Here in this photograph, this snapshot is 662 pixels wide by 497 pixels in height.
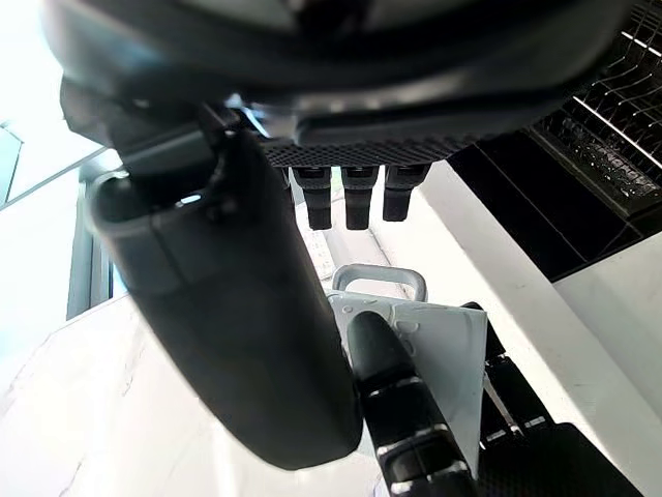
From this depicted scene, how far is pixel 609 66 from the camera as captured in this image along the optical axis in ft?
1.255

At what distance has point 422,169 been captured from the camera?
0.116 m

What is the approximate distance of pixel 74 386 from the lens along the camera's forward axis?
0.694 meters

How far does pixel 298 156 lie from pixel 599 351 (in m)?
0.244

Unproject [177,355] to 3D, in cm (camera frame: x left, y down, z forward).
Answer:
(2.8, 1.8, 5.6)

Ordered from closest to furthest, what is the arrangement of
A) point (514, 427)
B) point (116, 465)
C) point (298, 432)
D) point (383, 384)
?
point (298, 432)
point (383, 384)
point (514, 427)
point (116, 465)

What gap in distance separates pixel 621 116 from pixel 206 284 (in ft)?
1.635

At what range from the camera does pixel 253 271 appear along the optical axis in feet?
0.169

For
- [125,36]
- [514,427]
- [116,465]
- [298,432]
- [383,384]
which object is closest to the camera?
[125,36]

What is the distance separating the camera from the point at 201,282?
50 millimetres

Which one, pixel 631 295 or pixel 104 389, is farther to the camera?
pixel 104 389

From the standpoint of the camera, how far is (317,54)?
0.041 metres

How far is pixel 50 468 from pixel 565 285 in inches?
36.40

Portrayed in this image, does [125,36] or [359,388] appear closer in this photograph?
[125,36]

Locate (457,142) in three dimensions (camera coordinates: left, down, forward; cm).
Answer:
(-2.7, -2.5, 6.9)

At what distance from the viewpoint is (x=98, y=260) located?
129.9 centimetres

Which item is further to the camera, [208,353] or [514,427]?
[514,427]

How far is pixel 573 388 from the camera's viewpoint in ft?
0.683

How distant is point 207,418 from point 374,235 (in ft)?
1.531

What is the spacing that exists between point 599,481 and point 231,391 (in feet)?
0.468

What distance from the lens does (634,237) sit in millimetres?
282

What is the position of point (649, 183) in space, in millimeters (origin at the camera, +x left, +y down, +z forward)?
(-316, -73, 311)
